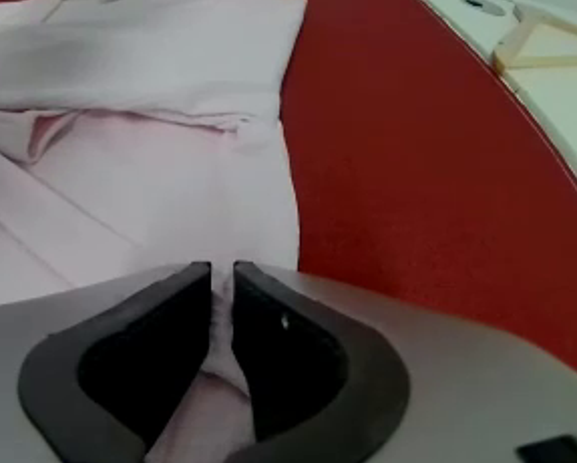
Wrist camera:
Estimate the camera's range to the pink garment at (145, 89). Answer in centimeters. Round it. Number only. 15
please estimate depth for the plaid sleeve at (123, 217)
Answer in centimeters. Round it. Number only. not in this picture
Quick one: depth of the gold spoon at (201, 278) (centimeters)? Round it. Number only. can't see any gold spoon
